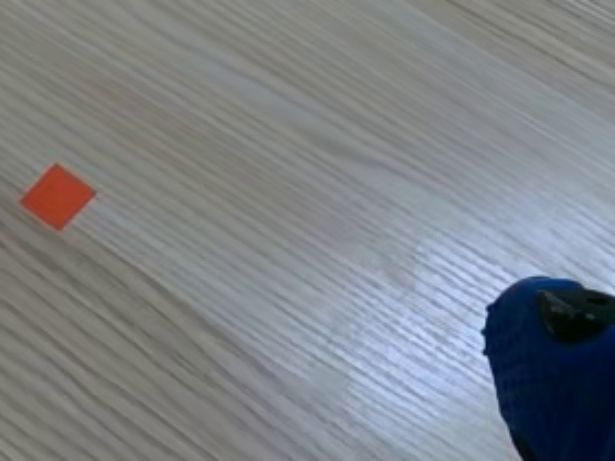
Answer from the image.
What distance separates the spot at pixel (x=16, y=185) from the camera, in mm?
298 mm

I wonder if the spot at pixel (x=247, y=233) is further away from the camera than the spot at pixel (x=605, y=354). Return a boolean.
true

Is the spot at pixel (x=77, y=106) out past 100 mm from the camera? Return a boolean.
true

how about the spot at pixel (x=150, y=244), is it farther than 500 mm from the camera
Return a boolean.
false

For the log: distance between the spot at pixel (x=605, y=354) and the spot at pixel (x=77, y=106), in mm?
257 mm

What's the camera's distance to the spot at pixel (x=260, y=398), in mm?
282 mm

